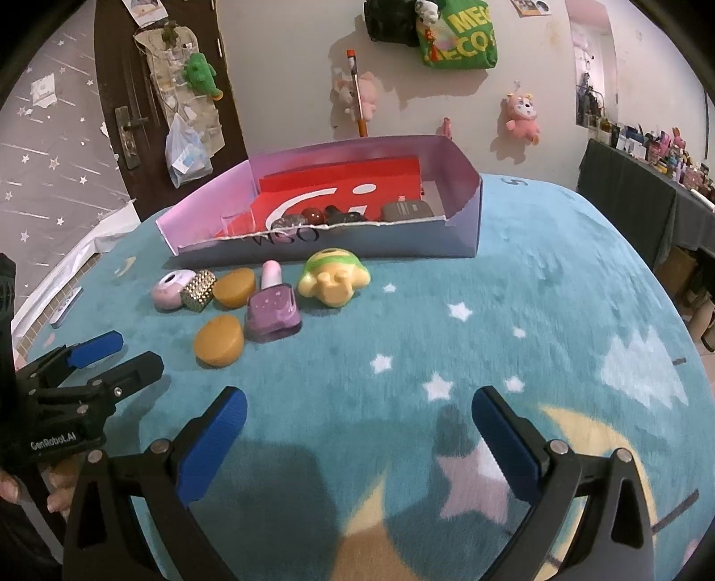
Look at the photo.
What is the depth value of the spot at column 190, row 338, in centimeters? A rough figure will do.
19 cm
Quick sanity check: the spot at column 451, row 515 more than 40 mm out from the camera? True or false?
True
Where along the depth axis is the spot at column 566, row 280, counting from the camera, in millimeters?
175 mm
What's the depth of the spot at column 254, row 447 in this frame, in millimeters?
122 mm
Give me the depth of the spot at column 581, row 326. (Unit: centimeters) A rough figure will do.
14 cm
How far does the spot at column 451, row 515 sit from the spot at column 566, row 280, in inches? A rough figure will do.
8 in
